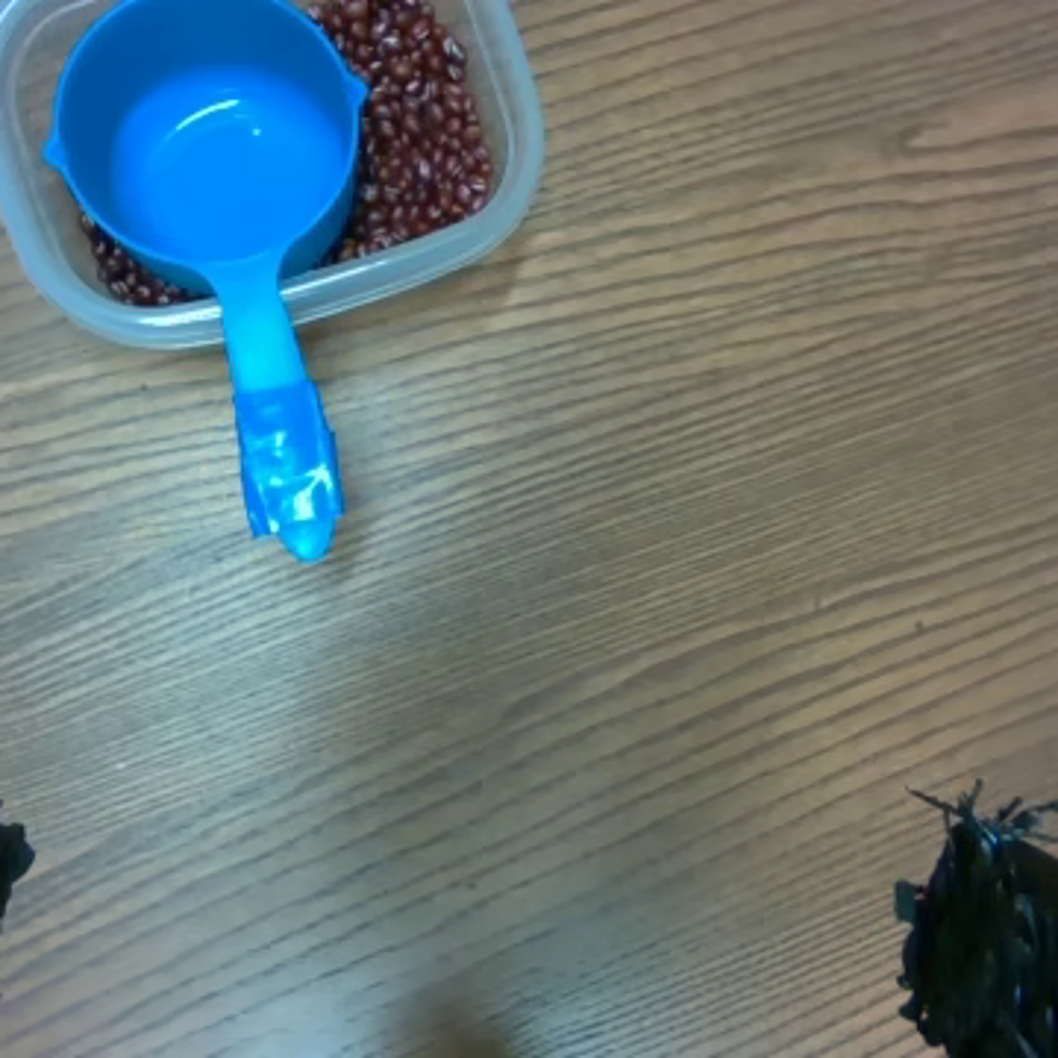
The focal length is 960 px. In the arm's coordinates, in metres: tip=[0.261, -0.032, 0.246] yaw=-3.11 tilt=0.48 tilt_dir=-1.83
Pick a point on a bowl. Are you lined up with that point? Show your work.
Bowl: at (33, 230)
Where the gripper would land: (371, 640)
Offset right in the picture ≈ -0.100 m
Offset up in the picture ≈ 0.122 m
Picture right, in the arm's axes = (cos(yaw), sin(yaw)) = (cos(-3.11), sin(-3.11)) = (-1.000, -0.032)
Picture up, in the arm's axes = (-sin(yaw), cos(yaw)) = (0.032, -1.000)
Move = offset right × picture right + offset up × picture up = -0.100 × (-1.000, -0.032) + 0.122 × (0.032, -1.000) = (0.104, -0.119) m
Goal = tip + move = (0.261, -0.032) + (0.104, -0.119) = (0.365, -0.151) m
Distance to move = √(0.104² + (-0.119)²) = 0.158 m
Lined up (within 0.02 m)? 0.158 ≥ 0.02, so no
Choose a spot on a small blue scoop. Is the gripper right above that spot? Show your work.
Small blue scoop: at (210, 92)
Where the gripper would land: (371, 640)
Offset right in the picture ≈ -0.058 m
Offset up in the picture ≈ 0.186 m
Picture right, in the arm's axes = (cos(yaw), sin(yaw)) = (cos(-3.11), sin(-3.11)) = (-1.000, -0.032)
Picture up, in the arm's axes = (-sin(yaw), cos(yaw)) = (0.032, -1.000)
Move = offset right × picture right + offset up × picture up = -0.058 × (-1.000, -0.032) + 0.186 × (0.032, -1.000) = (0.064, -0.184) m
Goal = tip + move = (0.261, -0.032) + (0.064, -0.184) = (0.325, -0.216) m
Distance to move = √(0.064² + (-0.184)²) = 0.195 m
Lined up (within 0.02 m)? 0.195 ≥ 0.02, so no
